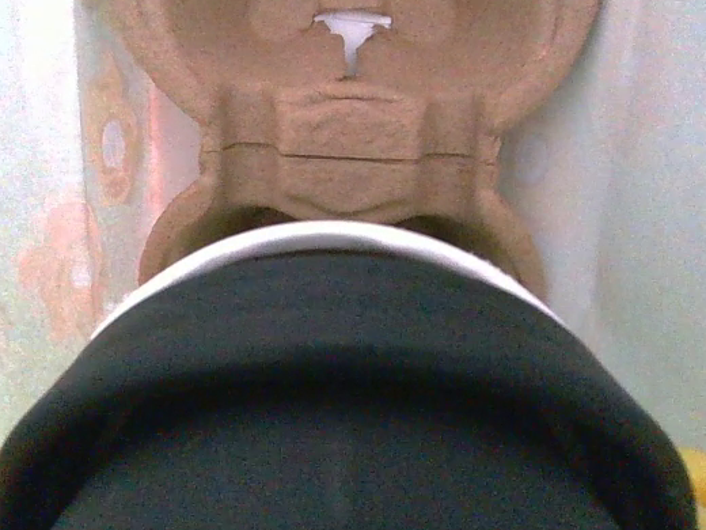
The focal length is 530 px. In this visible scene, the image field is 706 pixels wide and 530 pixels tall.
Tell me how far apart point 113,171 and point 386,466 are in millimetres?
148

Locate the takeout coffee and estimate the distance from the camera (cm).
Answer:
(340, 436), 5.4 cm

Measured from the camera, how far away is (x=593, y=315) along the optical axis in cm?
18.7

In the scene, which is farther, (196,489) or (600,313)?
(600,313)

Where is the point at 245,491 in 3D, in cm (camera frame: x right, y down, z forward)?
(-1.0, 2.2, 5.1)

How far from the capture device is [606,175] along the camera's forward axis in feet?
0.55

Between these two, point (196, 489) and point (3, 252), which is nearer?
point (196, 489)

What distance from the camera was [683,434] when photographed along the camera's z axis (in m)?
0.20

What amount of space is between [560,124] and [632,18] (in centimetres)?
3.4

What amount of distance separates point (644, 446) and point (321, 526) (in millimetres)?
40

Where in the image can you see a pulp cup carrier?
(353,124)

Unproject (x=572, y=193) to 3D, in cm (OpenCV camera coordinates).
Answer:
(6.9, -2.3, 17.1)

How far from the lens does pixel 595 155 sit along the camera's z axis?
0.17 metres

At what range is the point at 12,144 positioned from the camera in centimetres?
16.3

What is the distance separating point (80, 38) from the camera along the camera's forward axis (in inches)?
5.97

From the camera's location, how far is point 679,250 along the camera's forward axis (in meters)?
0.18

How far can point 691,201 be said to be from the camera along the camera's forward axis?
0.17 m

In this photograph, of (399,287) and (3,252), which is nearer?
(399,287)

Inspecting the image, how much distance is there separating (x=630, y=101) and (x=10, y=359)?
22.8 centimetres
